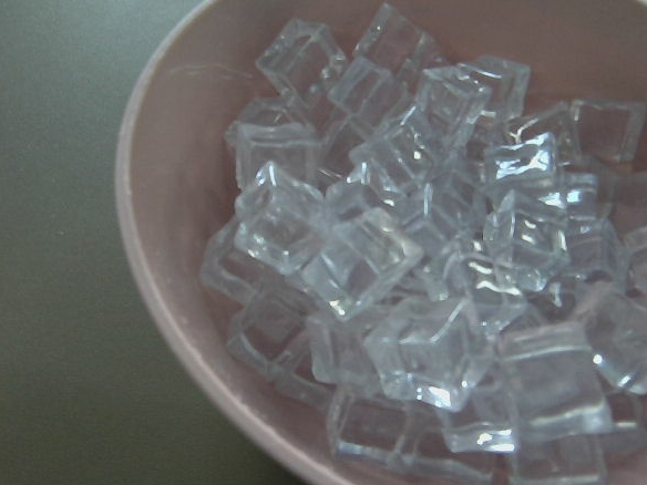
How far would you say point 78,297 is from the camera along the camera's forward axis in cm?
21.0

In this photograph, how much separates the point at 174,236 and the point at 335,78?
93 mm

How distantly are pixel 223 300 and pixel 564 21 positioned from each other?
174 mm

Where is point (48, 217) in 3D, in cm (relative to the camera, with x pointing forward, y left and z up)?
(22.8, 12.2, 1.1)

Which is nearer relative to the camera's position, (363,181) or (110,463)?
(363,181)

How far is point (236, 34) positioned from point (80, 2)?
0.616ft

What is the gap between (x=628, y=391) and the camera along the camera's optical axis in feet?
0.422

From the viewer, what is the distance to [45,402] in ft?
0.616

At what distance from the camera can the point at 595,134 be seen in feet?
0.671

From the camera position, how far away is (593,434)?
117 mm

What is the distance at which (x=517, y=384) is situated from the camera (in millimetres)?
118

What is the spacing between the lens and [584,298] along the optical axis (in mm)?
143

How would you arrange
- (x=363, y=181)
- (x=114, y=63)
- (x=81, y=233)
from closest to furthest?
(x=363, y=181) < (x=81, y=233) < (x=114, y=63)

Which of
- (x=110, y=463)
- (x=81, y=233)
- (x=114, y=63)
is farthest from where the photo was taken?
(x=114, y=63)

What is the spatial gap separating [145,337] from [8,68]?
0.177 meters

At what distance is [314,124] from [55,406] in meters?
0.140

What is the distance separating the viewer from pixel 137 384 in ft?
0.635

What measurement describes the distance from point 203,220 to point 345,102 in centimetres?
7.4

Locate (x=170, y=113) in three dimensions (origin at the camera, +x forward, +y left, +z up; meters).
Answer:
(0.152, 0.045, 0.038)

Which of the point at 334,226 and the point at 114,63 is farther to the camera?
the point at 114,63

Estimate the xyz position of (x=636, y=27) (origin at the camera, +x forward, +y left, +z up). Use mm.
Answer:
(190, -116, 80)

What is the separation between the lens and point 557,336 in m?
0.121

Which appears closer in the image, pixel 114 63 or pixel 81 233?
pixel 81 233
